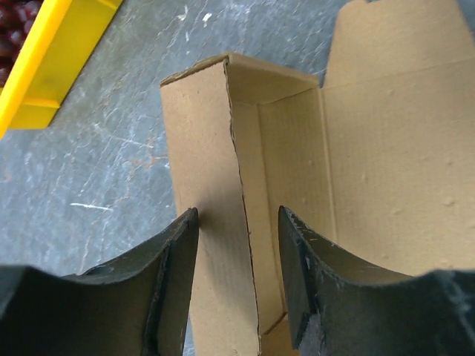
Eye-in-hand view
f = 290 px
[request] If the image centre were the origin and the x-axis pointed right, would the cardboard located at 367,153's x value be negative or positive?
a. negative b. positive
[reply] b
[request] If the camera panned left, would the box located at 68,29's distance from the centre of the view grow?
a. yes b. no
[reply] b
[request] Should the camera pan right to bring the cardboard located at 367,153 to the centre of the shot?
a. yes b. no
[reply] a
